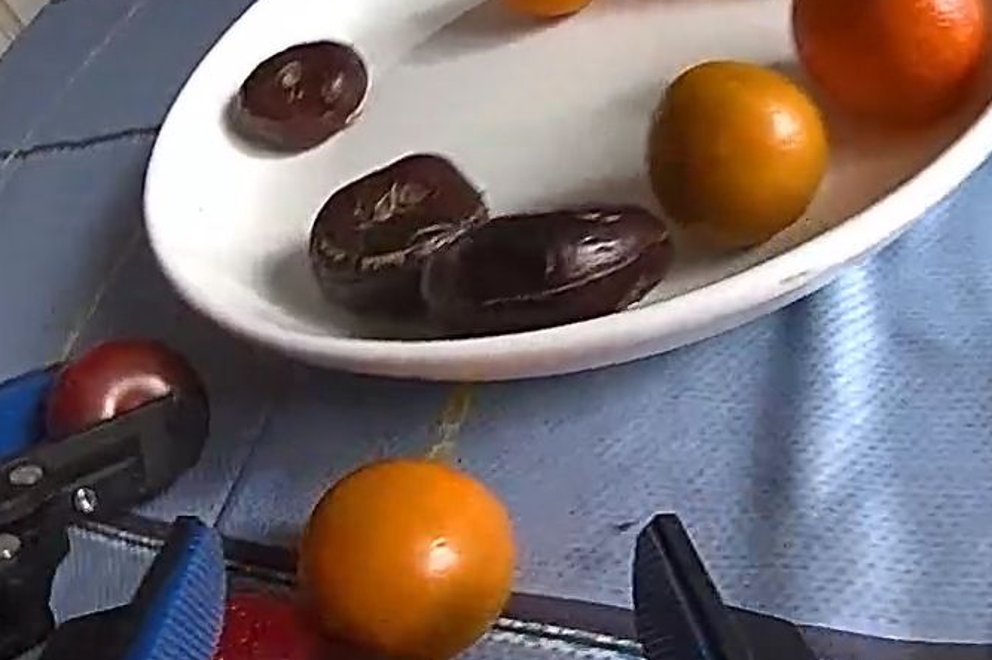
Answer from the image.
the dark fruit at 545,266 actual length: 47 mm
the dark fruit at 545,266 width, estimated: 20 mm
Distance (the small red tomato at 124,373, the white plate at 537,106): 134 mm
